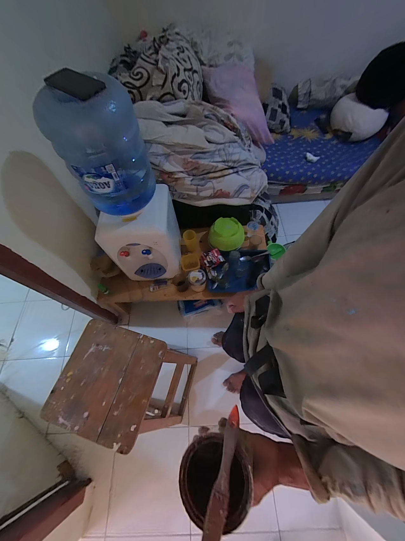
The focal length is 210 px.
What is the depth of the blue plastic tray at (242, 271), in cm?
114.8
